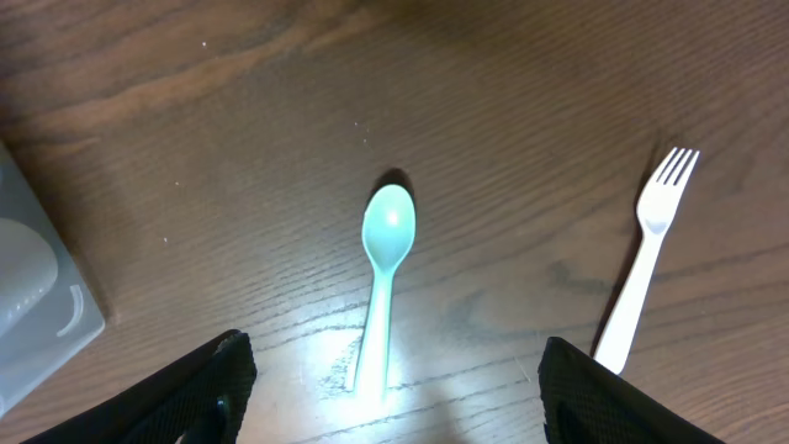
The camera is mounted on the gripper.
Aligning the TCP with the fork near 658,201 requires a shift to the right.
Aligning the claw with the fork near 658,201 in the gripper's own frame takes 16.8 cm right and 2.2 cm down.
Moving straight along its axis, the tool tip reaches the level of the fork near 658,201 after 16.2 cm.
